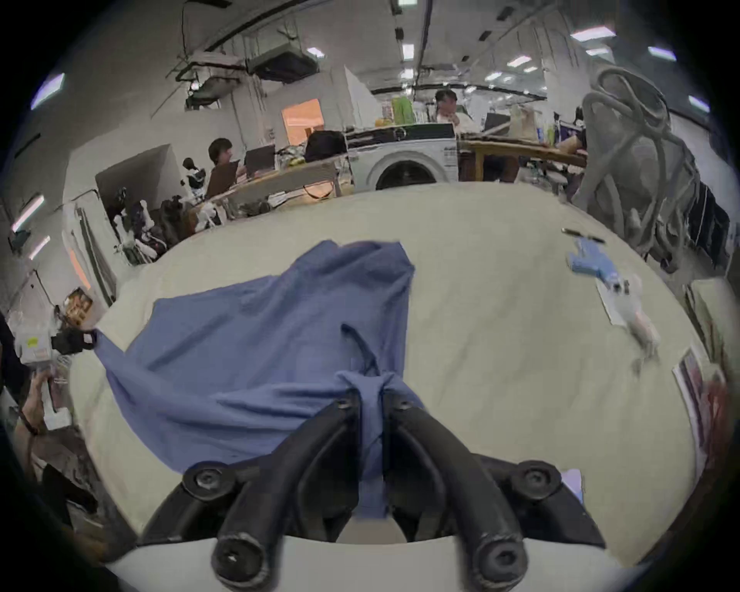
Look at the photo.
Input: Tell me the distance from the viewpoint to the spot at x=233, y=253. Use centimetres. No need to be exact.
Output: 57 centimetres
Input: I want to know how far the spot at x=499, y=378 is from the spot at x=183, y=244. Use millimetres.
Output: 1511 millimetres
